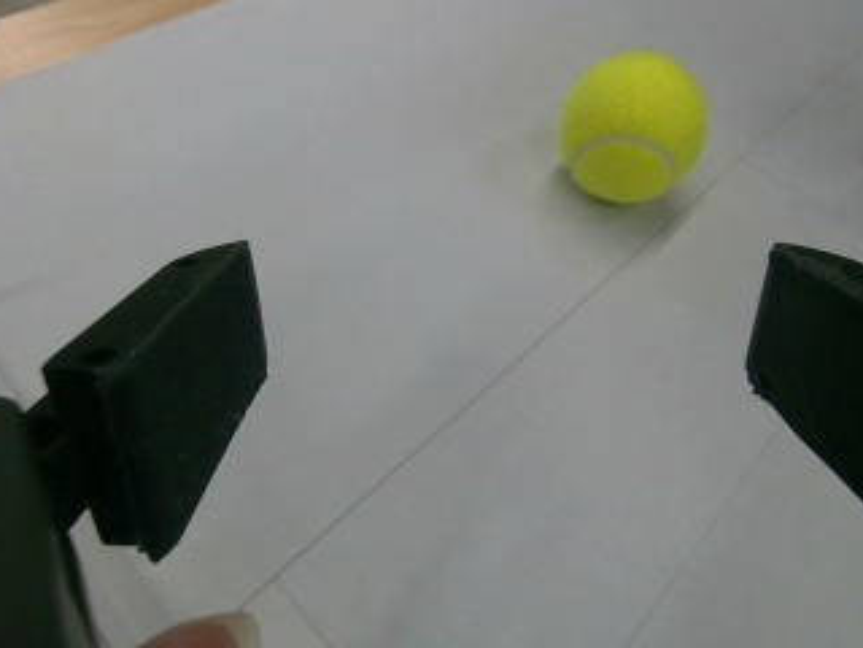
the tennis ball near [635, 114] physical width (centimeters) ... 6.3
